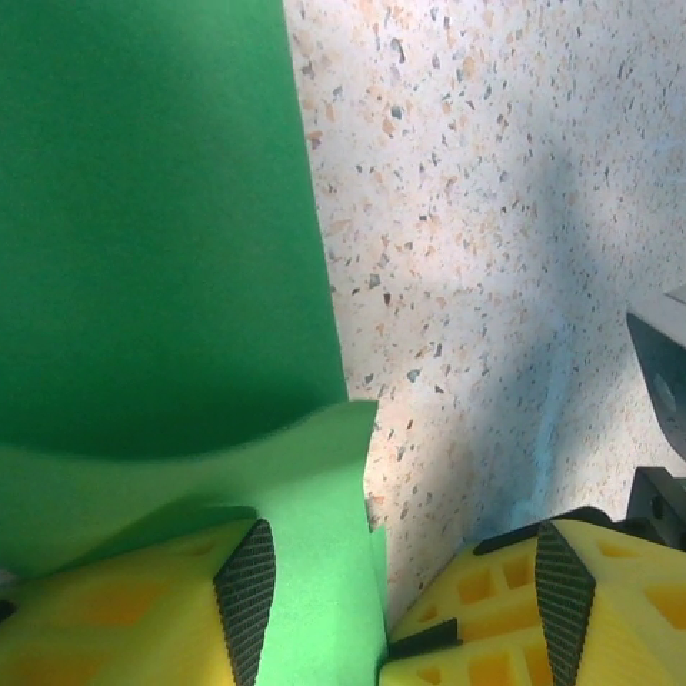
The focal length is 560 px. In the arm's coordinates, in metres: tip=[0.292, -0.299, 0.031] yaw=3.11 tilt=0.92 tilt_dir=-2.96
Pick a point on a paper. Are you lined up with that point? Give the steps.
Paper: at (303, 558)
Going straight down, the gripper lands at: (322, 505)
Error right in the image: about -0.005 m
Error up in the image: about -0.010 m
Image right, in the arm's axes = (cos(yaw), sin(yaw)) = (cos(3.11), sin(3.11)) = (-1.000, 0.032)
Image up, in the arm's axes = (-sin(yaw), cos(yaw)) = (-0.032, -1.000)
Move = error right * image right + error up * image up = -0.005 * (-1.000, 0.032) + (-0.010) * (-0.032, -1.000) = (0.005, 0.010) m
Goal = tip + move = (0.292, -0.299) + (0.005, 0.010) = (0.297, -0.289) m
Distance to move = sqrt(0.005^2 + 0.010^2) = 0.011 m
Lined up (within 0.02 m)? 0.011 < 0.02, so yes
